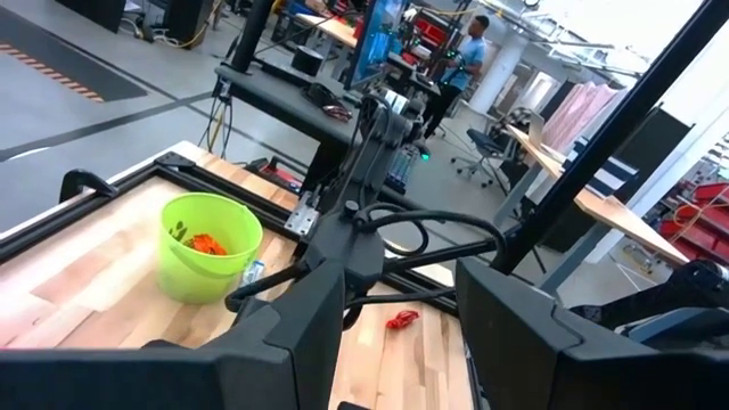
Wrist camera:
The distance from the camera to the point at (237,93) is 106 cm.
The point at (49,84) is at a depth of 238 cm.
Of the point at (497,304) and the point at (288,80), the one in front from the camera's view is the point at (497,304).
The direct distance between the point at (237,93) and the point at (497,304) works out to 112 cm.
Between the point at (451,167) and the point at (146,281), the one more in the foreground is the point at (146,281).
The point at (639,254) has a depth from the camera of 472 cm.
